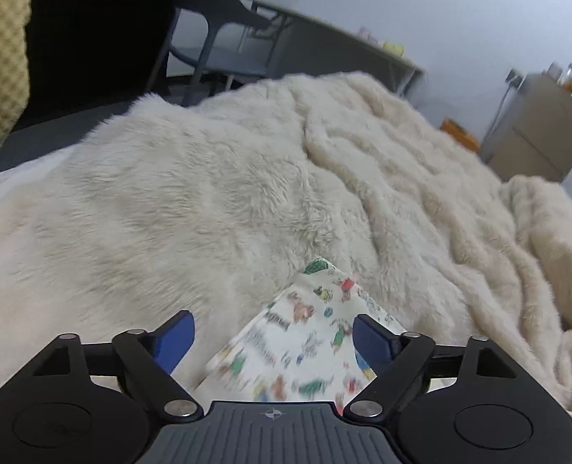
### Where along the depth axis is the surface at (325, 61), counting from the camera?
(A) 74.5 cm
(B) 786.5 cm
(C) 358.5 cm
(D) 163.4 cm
D

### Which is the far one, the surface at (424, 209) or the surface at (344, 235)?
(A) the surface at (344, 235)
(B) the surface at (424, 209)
B

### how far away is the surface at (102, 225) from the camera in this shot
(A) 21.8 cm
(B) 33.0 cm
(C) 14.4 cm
A

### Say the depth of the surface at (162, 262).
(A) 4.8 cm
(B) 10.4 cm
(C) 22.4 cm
C

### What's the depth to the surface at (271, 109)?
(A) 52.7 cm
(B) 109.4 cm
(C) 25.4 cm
A

